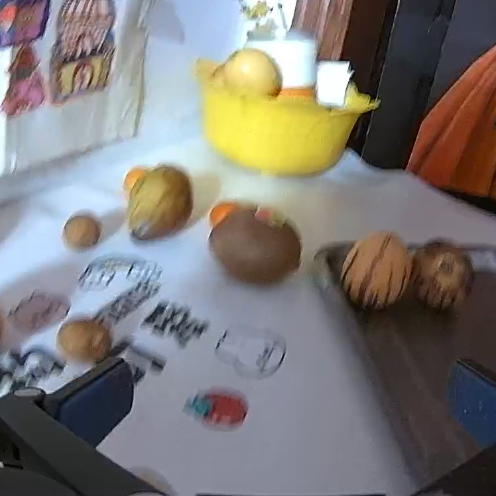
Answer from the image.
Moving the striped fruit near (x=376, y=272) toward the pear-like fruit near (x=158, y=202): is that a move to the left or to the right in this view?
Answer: left
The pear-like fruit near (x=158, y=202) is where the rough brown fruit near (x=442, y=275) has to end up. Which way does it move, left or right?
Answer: left
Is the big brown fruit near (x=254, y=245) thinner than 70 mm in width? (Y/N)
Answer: Y
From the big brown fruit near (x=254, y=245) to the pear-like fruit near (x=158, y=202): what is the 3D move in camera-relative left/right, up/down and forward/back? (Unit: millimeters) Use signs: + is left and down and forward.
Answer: [+74, -32, +25]
